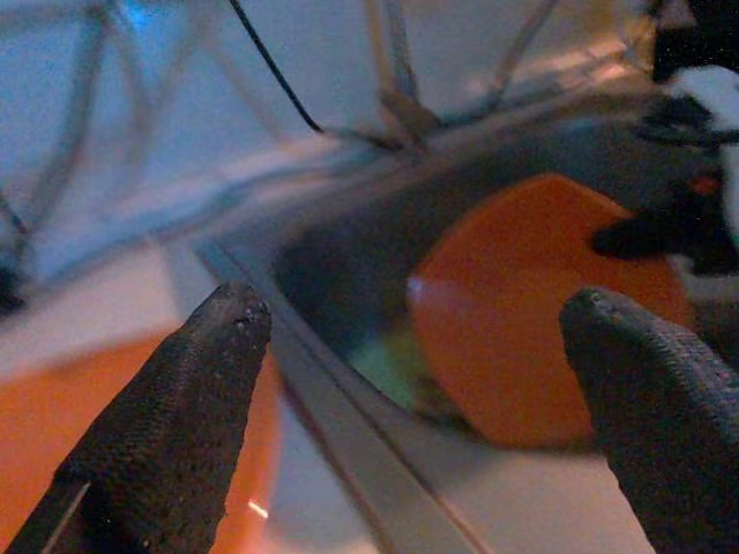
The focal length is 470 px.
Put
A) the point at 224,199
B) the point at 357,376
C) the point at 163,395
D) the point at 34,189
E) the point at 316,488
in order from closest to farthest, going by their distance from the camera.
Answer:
the point at 163,395
the point at 316,488
the point at 357,376
the point at 34,189
the point at 224,199

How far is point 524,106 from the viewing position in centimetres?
61.0

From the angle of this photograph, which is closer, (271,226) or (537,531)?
(537,531)

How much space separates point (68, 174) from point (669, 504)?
0.48 meters

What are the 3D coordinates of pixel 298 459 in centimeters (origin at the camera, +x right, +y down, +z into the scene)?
(-3.1, 7.6, 19.4)

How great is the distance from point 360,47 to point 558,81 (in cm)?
31.4

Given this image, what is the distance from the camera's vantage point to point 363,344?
49.8cm

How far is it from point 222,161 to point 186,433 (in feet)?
1.50

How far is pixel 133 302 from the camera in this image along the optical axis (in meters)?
0.36

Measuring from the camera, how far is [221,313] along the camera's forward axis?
0.280 feet

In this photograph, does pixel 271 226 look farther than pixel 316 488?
Yes

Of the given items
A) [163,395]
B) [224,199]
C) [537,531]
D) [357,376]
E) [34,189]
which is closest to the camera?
[163,395]

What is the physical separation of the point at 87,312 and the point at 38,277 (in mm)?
94

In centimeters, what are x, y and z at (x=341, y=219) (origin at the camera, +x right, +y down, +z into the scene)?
(-3.1, -5.7, 45.2)

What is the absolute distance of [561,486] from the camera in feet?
0.52

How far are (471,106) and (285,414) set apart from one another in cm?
51.1

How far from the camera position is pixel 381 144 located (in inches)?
21.33

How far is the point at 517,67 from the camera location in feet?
2.06

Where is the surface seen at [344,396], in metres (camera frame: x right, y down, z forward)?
(-0.013, 0.055, 0.219)

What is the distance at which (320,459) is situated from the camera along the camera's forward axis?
191mm

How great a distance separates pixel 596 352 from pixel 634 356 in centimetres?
1.2

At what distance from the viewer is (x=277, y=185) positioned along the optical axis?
505 millimetres
